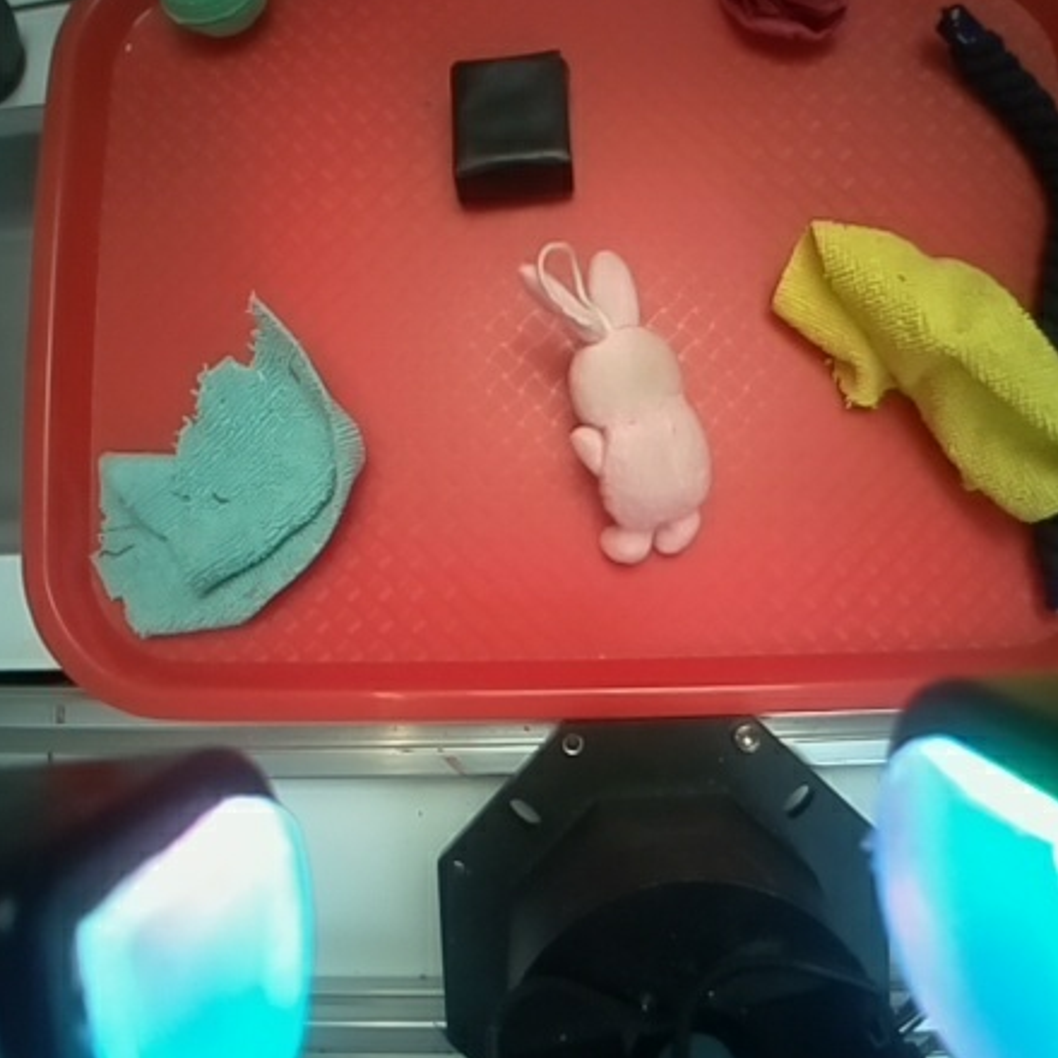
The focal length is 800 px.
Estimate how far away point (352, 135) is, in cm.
29.2
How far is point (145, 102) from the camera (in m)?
0.292
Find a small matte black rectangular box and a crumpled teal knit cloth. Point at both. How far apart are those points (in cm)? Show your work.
Small matte black rectangular box: at (513, 126), depth ≈ 27.0 cm
Crumpled teal knit cloth: at (220, 482), depth ≈ 27.0 cm
Offset in the image plane ≈ 15.9 cm
Depth offset = 27.0 − 27.0 = 0.0 cm
Total distance = √(offset in the image plane² + depth offset²) = √(15.9² + 0.0²) = 15.9 cm
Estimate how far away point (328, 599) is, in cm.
28.0
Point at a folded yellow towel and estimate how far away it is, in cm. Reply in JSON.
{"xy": [965, 371], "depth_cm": 24.6}
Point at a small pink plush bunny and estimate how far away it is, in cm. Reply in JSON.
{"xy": [636, 421], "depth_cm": 24.9}
